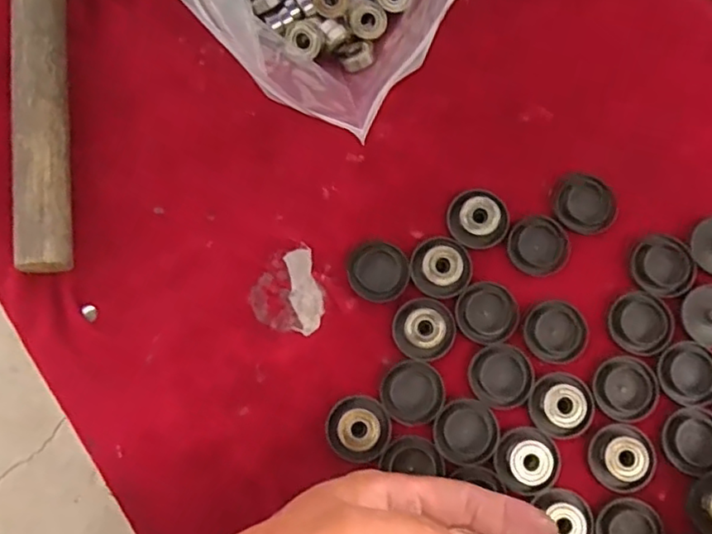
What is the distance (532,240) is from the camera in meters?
0.348

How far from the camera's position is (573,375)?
333 millimetres

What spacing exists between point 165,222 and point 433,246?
0.150 meters

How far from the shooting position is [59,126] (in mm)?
343

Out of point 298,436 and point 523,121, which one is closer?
point 298,436

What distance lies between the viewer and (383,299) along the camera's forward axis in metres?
0.344

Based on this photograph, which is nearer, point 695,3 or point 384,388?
point 384,388

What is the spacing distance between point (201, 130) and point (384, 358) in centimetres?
17.0

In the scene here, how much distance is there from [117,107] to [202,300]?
124 millimetres

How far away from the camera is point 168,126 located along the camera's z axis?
367mm

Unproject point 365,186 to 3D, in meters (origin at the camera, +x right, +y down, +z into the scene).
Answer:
(0.005, -0.046, 0.357)

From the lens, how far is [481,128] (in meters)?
0.362

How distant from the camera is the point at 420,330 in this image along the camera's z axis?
1.107 feet

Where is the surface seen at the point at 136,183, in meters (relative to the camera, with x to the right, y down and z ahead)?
(-0.123, -0.047, 0.351)

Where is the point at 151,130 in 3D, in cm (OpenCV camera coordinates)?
(-11.9, -8.0, 36.4)

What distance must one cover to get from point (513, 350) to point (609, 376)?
0.169ft

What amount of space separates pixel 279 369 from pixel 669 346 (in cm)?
20.8

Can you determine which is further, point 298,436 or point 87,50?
point 87,50

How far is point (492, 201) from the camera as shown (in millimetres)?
345

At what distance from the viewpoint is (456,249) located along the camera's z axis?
345mm

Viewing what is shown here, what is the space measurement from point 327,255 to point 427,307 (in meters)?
0.063
